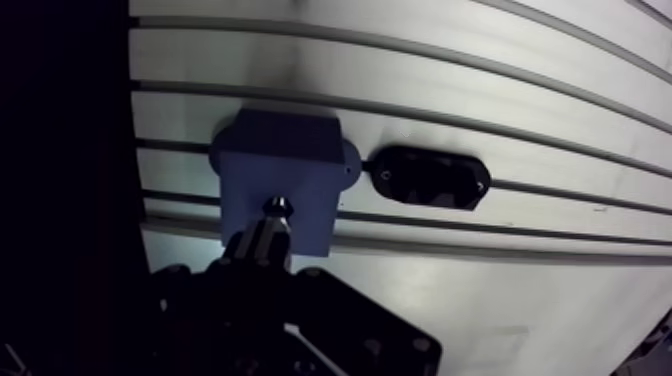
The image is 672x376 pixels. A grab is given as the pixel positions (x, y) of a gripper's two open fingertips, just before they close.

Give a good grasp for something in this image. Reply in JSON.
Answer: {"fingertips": [[427, 213], [443, 131]]}

